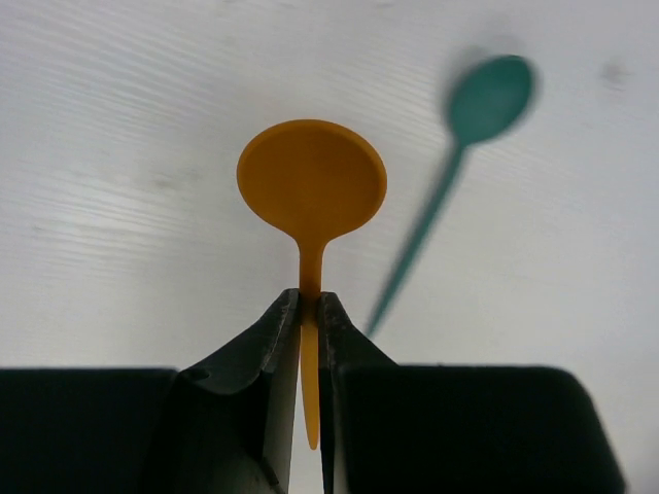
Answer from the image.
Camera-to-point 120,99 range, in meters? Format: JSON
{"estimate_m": 0.174}
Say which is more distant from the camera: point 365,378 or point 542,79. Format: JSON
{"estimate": "point 542,79"}
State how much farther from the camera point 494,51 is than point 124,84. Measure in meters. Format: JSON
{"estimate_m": 0.035}
